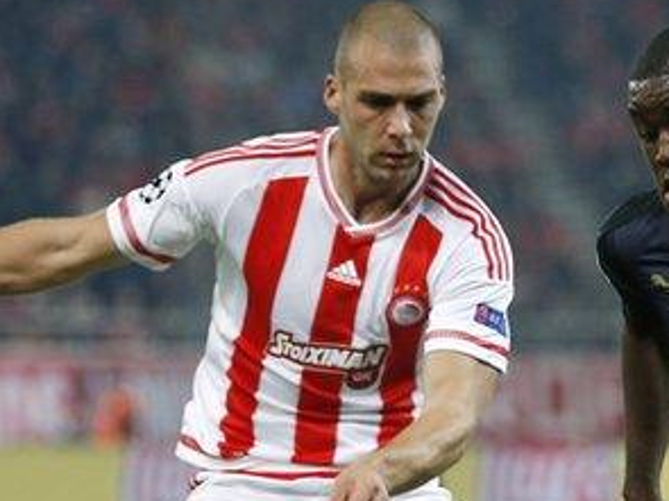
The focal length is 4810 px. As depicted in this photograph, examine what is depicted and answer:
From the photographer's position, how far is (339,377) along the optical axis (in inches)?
487

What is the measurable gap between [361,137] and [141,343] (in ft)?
88.4

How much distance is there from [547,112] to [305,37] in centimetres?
326

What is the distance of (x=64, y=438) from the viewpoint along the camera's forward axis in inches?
1512

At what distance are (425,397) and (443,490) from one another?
38.5 inches

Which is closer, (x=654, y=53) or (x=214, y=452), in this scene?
(x=654, y=53)

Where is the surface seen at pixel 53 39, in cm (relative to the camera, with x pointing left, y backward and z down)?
(313, -5360, -235)

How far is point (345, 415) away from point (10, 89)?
39517mm

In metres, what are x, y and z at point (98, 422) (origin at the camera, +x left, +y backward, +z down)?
(1.89, -38.50, 1.38)

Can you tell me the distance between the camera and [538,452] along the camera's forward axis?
40.3 metres

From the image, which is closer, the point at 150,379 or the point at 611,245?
the point at 611,245

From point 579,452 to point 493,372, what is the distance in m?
28.8

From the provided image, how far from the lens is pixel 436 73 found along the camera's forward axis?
11.8 meters

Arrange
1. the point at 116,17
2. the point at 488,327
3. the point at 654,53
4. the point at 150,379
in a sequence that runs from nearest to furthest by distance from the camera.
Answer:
the point at 654,53 → the point at 488,327 → the point at 150,379 → the point at 116,17

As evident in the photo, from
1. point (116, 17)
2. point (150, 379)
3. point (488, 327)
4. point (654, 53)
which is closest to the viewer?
point (654, 53)

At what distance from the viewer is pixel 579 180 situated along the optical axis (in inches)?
2168

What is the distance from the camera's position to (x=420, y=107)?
11.7 meters

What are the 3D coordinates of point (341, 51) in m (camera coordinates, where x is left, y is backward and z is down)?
(-0.02, -12.03, -0.50)

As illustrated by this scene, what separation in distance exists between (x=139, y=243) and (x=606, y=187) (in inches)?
1658

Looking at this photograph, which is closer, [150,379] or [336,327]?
[336,327]

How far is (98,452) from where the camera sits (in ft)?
123

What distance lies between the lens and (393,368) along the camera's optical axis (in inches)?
490

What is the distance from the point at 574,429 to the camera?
41.2m
